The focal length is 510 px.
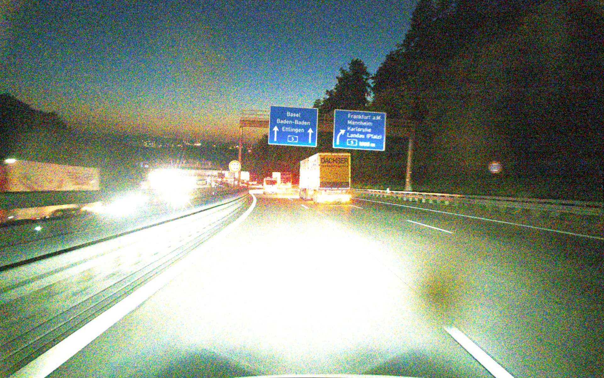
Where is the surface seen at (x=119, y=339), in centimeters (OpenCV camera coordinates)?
(-190, 148, 514)

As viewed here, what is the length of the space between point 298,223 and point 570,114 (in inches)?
902

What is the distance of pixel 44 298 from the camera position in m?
6.73

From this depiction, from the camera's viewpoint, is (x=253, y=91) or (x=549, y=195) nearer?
(x=549, y=195)

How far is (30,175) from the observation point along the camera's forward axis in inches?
1123

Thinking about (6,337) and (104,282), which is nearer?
(6,337)

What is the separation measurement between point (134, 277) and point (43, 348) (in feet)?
12.7

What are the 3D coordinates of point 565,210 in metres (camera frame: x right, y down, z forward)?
(12.21, 1.10, 24.03)

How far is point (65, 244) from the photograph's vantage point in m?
6.14

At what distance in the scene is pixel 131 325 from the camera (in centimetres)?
565

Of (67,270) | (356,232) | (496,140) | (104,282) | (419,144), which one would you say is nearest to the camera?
(67,270)

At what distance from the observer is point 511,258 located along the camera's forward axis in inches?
428

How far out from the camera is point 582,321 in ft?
19.0

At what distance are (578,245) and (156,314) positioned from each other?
36.9 ft

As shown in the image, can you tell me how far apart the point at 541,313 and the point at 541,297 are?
0.96m

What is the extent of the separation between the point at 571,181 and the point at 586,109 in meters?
8.03

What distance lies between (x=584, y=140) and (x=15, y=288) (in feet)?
112

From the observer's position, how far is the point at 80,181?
3606cm

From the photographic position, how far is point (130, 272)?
355 inches

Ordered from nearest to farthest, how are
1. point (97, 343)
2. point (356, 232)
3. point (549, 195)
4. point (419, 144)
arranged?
point (97, 343) → point (356, 232) → point (549, 195) → point (419, 144)

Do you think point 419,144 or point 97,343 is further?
point 419,144

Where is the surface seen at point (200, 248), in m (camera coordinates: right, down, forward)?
(-2.65, 1.47, 12.68)

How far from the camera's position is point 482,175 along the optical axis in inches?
1600
